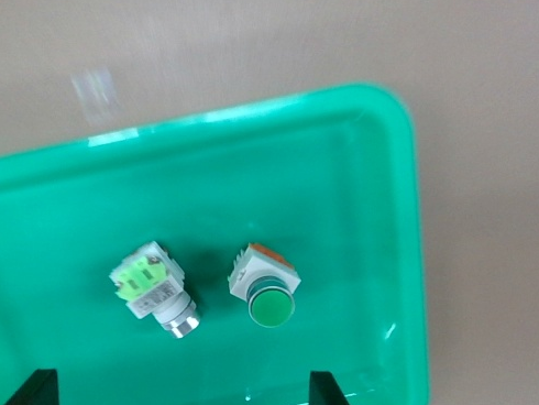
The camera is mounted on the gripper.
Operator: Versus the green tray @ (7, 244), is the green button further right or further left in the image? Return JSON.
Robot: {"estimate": "right"}
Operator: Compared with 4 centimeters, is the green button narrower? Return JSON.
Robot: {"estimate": true}
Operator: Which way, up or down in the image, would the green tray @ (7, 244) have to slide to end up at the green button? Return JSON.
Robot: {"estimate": "down"}
